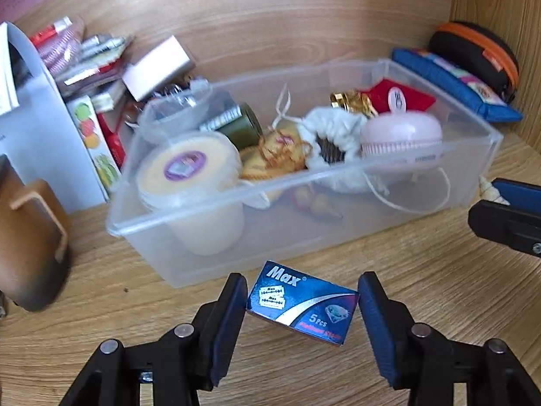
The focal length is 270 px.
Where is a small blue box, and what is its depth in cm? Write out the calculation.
Location: (319, 308)
Endpoints: (254, 285), (351, 320)
Span in the image = √((351 − 254)² + (320 − 285)²) = 103 px
True span ≈ 4.6 cm
Distance from the camera = focal length × true span ÷ span in the image = 270 × 4.6 ÷ 103 = 12.1 cm
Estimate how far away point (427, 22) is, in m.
0.335
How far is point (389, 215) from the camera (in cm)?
18.2
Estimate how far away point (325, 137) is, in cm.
19.9
